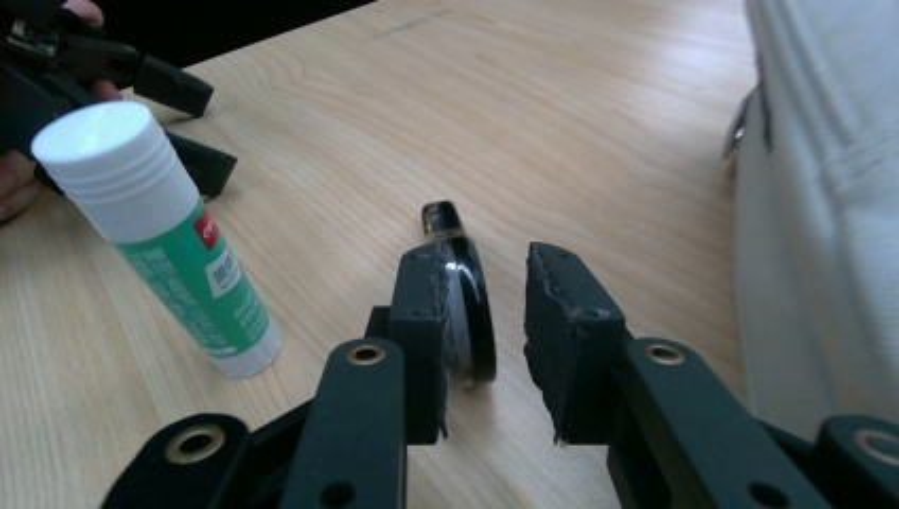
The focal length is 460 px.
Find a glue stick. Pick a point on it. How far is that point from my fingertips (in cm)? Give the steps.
Where the fingertips would meet: at (484, 281), depth ≈ 11.2 cm
Glue stick: at (160, 227), depth ≈ 11.6 cm
Ahead = object depth − fingertip depth = 11.6 − 11.2 = 0.4 cm
Right of the fingertips ≈ -8.2 cm
Down from the fingertips ≈ -1.3 cm
Straight-line distance = √(ahead² + right² + down²) = √(0.4² + (-8.2)² + (-1.3)²) = 8.3 cm
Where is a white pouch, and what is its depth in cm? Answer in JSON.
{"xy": [817, 191], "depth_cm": 9.5}
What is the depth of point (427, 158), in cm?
25.4
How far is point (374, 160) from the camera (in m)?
0.26
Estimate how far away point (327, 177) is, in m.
0.25
